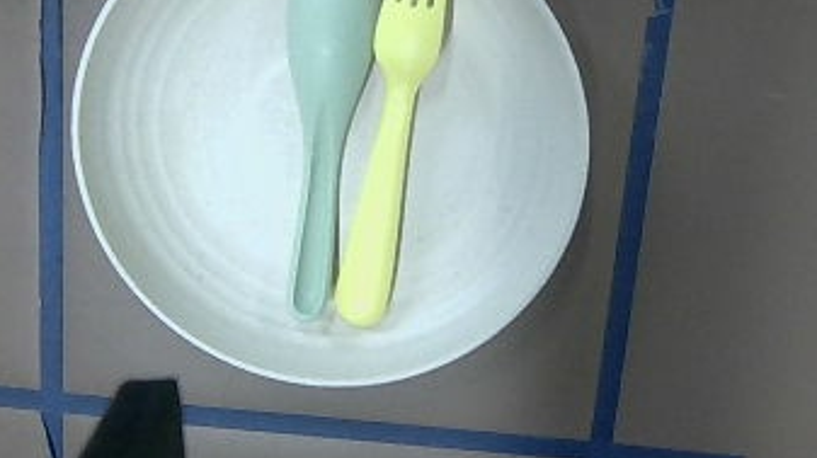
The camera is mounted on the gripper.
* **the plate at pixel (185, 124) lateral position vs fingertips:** 0.120 m left.
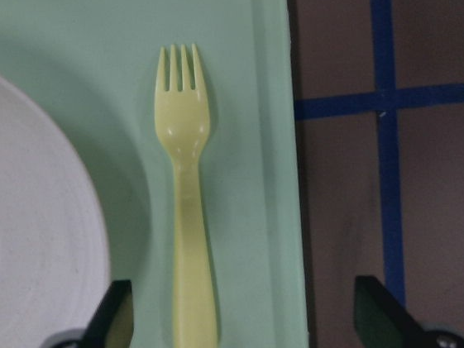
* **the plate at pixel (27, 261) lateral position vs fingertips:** 0.108 m left.
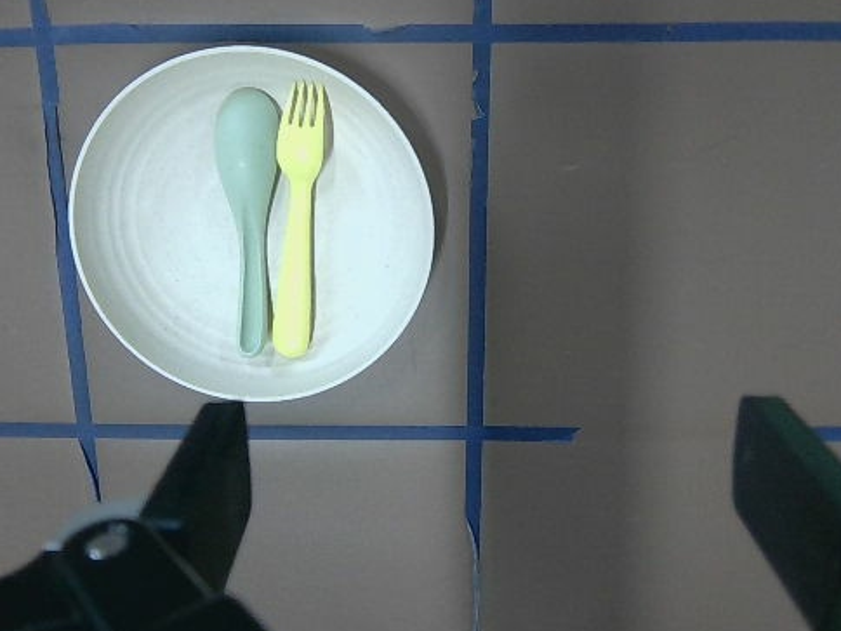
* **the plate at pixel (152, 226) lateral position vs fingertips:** 0.178 m left.
